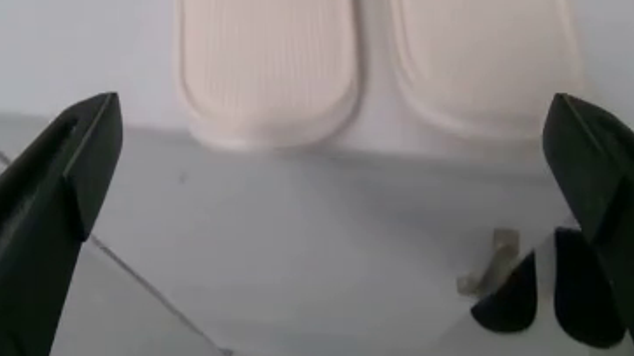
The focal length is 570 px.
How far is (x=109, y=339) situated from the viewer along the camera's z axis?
2.927 feet

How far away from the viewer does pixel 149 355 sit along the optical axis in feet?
2.88

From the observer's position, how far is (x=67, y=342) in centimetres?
90.0

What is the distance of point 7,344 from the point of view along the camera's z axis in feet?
0.25

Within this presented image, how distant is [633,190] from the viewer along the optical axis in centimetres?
9.7

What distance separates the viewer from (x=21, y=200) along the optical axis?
0.09 meters

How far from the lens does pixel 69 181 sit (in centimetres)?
9.7

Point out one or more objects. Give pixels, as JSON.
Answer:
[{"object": "cream slippers", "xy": [265, 2]}]

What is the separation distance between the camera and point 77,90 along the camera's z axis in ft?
0.78
